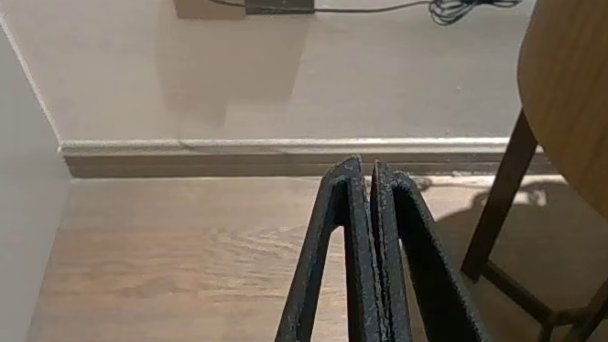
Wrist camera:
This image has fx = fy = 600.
**depth of the point at 361,30
In m, please.**
Roughly 0.73 m

**Let me know the depth of the point at 227,332. In m, please.**
Roughly 0.75 m

**Farther one, the point at 550,58 or the point at 590,283?**
The point at 590,283

**Determine the distance from the point at 227,332 to the point at 361,30. In m, please.**
Roughly 0.41 m

